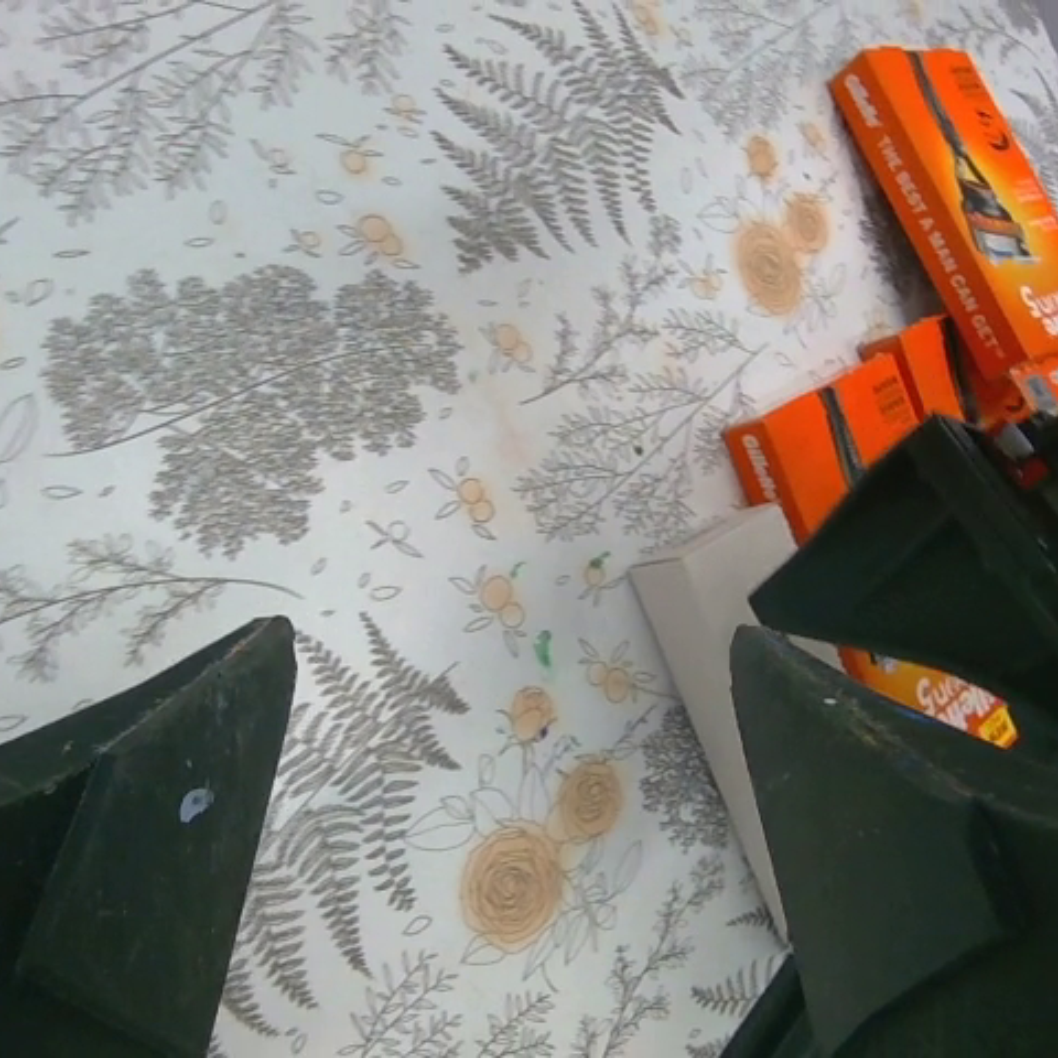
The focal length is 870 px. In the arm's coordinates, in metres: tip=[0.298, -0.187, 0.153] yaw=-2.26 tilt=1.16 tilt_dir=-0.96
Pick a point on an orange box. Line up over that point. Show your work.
Orange box: pixel (988, 236)
Where the gripper would land: (284, 673)
Error right in the image ≈ 0.320 m
Error up in the image ≈ 0.221 m
Image right, in the arm's axes = (cos(yaw), sin(yaw)) = (cos(-2.26), sin(-2.26)) = (-0.636, -0.772)
Image up, in the arm's axes = (-sin(yaw), cos(yaw)) = (0.772, -0.636)
Move = error right * image right + error up * image up = 0.320 * (-0.636, -0.772) + 0.221 * (0.772, -0.636) = (-0.033, -0.388) m
Target = tip + move = (0.298, -0.187) + (-0.033, -0.388) = (0.265, -0.575) m
Distance to move = sqrt((-0.033)^2 + (-0.388)^2) = 0.389 m
Lined up before moving (within 0.02 m)? 0.389 >= 0.02, so no
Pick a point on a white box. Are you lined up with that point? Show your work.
White box: pixel (695, 589)
Where the gripper would land: (284, 673)
Error right in the image ≈ 0.134 m
Error up in the image ≈ 0.033 m
Image right, in the arm's axes = (cos(yaw), sin(yaw)) = (cos(-2.26), sin(-2.26)) = (-0.636, -0.772)
Image up, in the arm's axes = (-sin(yaw), cos(yaw)) = (0.772, -0.636)
Move = error right * image right + error up * image up = 0.134 * (-0.636, -0.772) + 0.033 * (0.772, -0.636) = (-0.060, -0.124) m
Target = tip + move = (0.298, -0.187) + (-0.060, -0.124) = (0.238, -0.311) m
Distance to move = sqrt((-0.060)^2 + (-0.124)^2) = 0.138 m
Lined up (within 0.02 m)? 0.138 >= 0.02, so no
